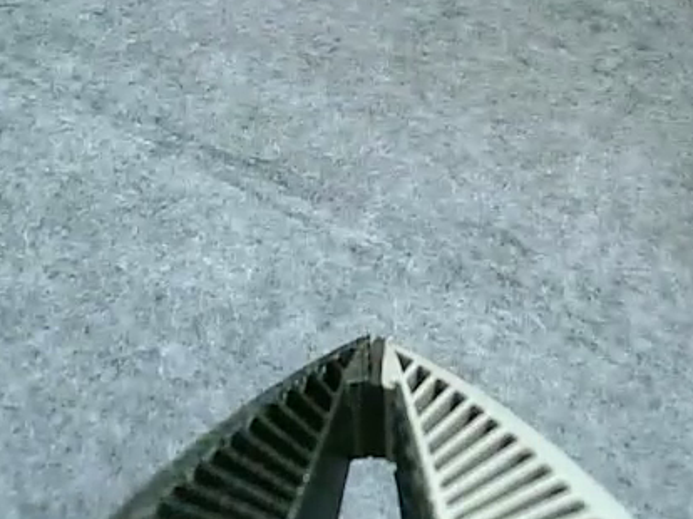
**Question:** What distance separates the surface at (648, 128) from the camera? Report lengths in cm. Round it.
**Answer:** 20 cm.

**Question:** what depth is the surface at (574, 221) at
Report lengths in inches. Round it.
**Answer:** 7 in.

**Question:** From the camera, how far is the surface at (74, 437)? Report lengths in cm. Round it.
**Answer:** 16 cm.

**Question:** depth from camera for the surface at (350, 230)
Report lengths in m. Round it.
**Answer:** 0.18 m.

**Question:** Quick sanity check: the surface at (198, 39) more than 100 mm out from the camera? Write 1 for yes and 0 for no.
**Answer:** 1

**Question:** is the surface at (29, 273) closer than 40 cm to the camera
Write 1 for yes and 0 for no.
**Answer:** 1

